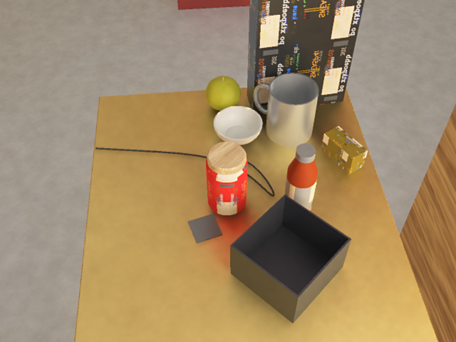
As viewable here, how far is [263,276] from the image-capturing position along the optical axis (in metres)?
0.766

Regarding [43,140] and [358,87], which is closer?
[43,140]

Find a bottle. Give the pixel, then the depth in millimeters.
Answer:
[302,176], 824 millimeters

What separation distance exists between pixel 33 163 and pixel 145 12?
1190 mm

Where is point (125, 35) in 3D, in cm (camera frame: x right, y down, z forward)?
(-55.1, -72.6, 283.7)

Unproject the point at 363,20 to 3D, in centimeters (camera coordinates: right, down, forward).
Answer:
(74.7, -83.0, 292.0)

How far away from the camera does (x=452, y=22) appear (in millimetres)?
2903

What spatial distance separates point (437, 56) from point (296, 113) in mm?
2039

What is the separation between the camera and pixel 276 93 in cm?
102.7

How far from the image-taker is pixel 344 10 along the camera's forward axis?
939 millimetres

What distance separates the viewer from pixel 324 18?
0.943m

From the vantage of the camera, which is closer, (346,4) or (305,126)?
(346,4)

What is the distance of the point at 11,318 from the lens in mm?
1782

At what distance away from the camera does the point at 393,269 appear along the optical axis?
0.849 m

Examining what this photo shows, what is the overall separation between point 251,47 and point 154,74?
1685 mm

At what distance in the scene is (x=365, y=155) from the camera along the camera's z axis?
969 millimetres

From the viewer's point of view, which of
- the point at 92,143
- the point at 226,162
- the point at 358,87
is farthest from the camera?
the point at 358,87

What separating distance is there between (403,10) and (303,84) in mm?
2265
